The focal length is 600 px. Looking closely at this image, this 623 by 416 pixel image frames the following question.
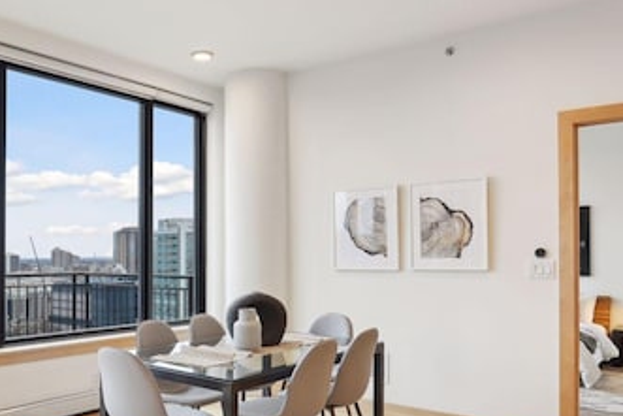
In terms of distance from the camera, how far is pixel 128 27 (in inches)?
166

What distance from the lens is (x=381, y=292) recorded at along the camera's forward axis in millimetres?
4931

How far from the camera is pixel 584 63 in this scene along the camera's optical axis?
4.30 m

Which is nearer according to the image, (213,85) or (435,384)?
(435,384)

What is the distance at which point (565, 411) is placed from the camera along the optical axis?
13.6 feet

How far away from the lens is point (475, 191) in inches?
181

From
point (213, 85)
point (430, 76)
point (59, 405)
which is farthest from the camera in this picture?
point (213, 85)

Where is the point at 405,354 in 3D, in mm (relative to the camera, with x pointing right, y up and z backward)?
(711, -1158, -4785)

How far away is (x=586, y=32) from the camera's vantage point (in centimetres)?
431

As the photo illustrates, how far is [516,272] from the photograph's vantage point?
442cm

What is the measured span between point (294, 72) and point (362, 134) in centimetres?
89

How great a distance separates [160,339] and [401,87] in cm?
277

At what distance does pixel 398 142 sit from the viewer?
16.2ft

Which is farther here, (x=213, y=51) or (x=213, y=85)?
(x=213, y=85)

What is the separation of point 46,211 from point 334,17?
257 centimetres

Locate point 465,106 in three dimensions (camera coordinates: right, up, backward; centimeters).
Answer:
(108, 72, -469)

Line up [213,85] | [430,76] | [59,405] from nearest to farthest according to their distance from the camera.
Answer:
[59,405] < [430,76] < [213,85]

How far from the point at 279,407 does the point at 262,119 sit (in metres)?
2.96

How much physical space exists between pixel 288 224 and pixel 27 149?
2.32 metres

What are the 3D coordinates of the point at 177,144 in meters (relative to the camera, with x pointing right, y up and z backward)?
(-1.30, 0.62, -5.70)

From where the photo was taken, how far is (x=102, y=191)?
16.3 feet

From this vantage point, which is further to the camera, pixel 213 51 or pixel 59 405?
pixel 213 51

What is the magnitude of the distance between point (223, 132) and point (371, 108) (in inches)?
59.0
